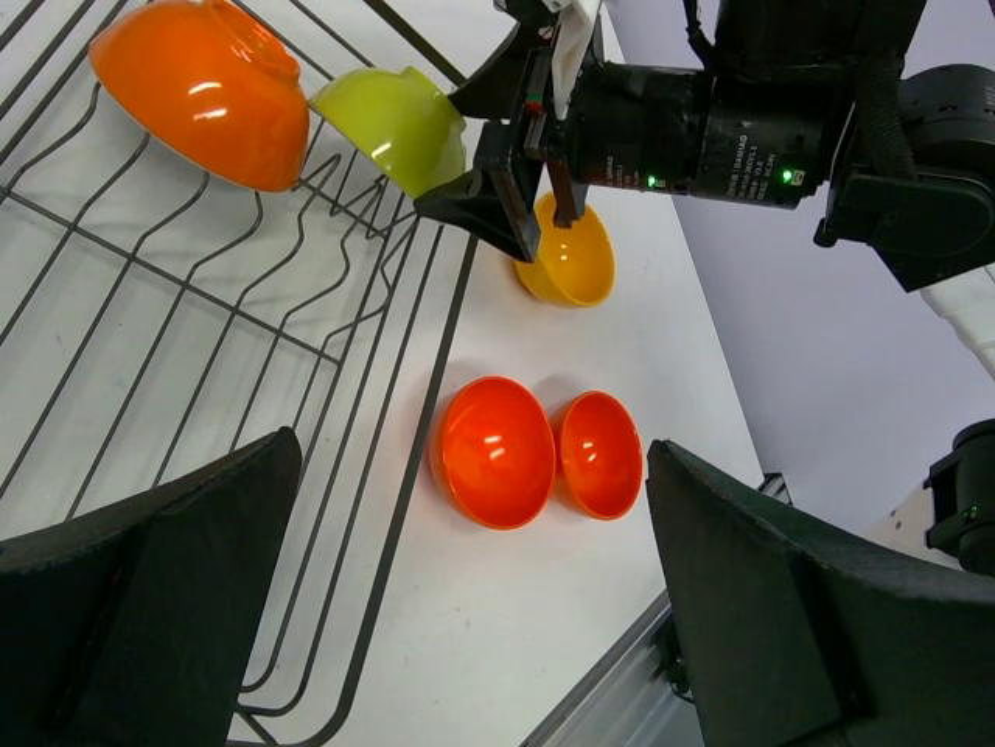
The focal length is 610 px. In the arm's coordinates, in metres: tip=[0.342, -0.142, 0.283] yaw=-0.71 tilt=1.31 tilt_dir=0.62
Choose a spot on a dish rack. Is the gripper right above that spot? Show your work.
Dish rack: at (188, 312)
Going straight down, the gripper lands at: (169, 523)
Gap right in the picture ~ -0.012 m (as if seen from straight overhead; perspective puts the point's pixel right of the landing spot)
Gap up in the picture ~ 0.126 m
Picture right, in the arm's axes = (cos(yaw), sin(yaw)) = (cos(-0.71), sin(-0.71)) = (0.758, -0.652)
Picture up, in the arm's axes = (-sin(yaw), cos(yaw)) = (0.652, 0.758)
Move = gap right * picture right + gap up * picture up = -0.012 * (0.758, -0.652) + 0.126 * (0.652, 0.758) = (0.073, 0.103) m
Goal = tip + move = (0.342, -0.142) + (0.073, 0.103) = (0.415, -0.039) m
Distance to move = sqrt(0.073**2 + 0.103**2) = 0.126 m
Lined up (within 0.02 m)? 0.126 >= 0.02, so no
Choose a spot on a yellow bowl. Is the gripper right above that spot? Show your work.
Yellow bowl: at (398, 120)
Going straight down, the gripper lands at: (169, 523)
Gap right in the picture ~ 0.049 m
Gap up in the picture ~ 0.223 m
Picture right, in the arm's axes = (cos(yaw), sin(yaw)) = (cos(-0.71), sin(-0.71)) = (0.758, -0.652)
Picture up, in the arm's axes = (-sin(yaw), cos(yaw)) = (0.652, 0.758)
Move = gap right * picture right + gap up * picture up = 0.049 * (0.758, -0.652) + 0.223 * (0.652, 0.758) = (0.183, 0.137) m
Goal = tip + move = (0.342, -0.142) + (0.183, 0.137) = (0.525, -0.005) m
Distance to move = sqrt(0.183**2 + 0.137**2) = 0.229 m
Lined up (within 0.02 m)? 0.229 >= 0.02, so no
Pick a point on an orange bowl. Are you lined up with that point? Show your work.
Orange bowl: at (205, 78)
Going straight down, the gripper lands at: (169, 523)
Gap right in the picture ~ -0.049 m (as if seen from straight overhead; perspective puts the point's pixel right of the landing spot)
Gap up in the picture ~ 0.202 m
Picture right, in the arm's axes = (cos(yaw), sin(yaw)) = (cos(-0.71), sin(-0.71)) = (0.758, -0.652)
Picture up, in the arm's axes = (-sin(yaw), cos(yaw)) = (0.652, 0.758)
Move = gap right * picture right + gap up * picture up = -0.049 * (0.758, -0.652) + 0.202 * (0.652, 0.758) = (0.095, 0.185) m
Goal = tip + move = (0.342, -0.142) + (0.095, 0.185) = (0.437, 0.043) m
Distance to move = sqrt(0.095**2 + 0.185**2) = 0.208 m
Lined up (within 0.02 m)? 0.208 >= 0.02, so no
